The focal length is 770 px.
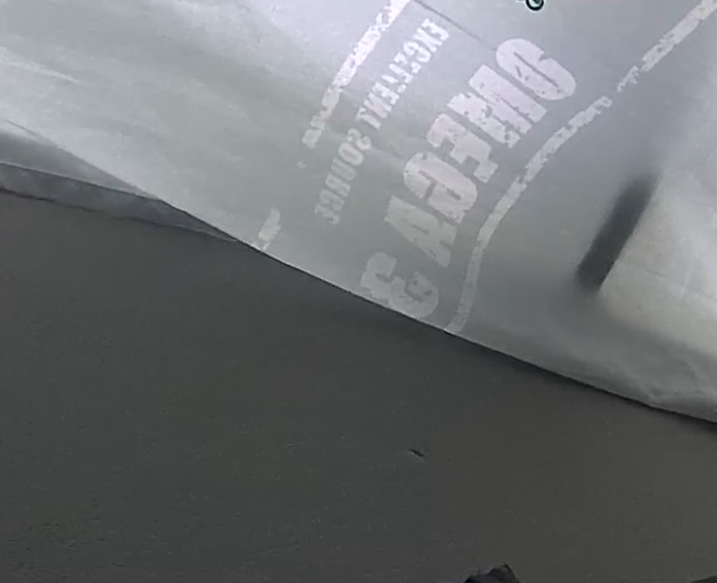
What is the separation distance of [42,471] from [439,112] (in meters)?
0.174

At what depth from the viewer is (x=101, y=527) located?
168 millimetres

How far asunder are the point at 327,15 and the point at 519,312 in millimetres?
133

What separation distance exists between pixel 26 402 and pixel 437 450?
12.5 centimetres

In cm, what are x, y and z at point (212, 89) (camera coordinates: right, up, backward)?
(-4.7, 7.0, -25.3)

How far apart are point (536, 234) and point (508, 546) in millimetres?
125

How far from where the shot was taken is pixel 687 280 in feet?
0.991

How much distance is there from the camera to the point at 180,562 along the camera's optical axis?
169mm

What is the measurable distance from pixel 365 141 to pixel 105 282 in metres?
0.102

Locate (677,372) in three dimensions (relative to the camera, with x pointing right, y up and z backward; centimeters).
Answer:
(14.2, -3.1, -31.9)

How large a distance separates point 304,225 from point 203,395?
0.265 ft

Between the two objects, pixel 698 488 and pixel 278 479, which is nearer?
pixel 278 479

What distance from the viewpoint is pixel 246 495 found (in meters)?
0.194

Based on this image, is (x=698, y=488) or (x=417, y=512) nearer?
(x=417, y=512)

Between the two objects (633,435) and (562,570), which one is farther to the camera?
(633,435)

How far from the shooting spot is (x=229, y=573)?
0.564 ft

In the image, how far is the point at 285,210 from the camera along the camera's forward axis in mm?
271

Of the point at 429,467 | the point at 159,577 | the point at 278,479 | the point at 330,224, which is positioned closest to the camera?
the point at 159,577

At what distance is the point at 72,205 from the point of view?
0.276 m

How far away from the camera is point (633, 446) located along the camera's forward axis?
283 mm

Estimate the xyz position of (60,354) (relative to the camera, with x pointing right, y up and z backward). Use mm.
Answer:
(-86, -17, -210)

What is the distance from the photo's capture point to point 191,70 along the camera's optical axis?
9.78 inches

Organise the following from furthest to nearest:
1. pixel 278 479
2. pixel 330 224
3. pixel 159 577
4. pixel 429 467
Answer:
1. pixel 330 224
2. pixel 429 467
3. pixel 278 479
4. pixel 159 577
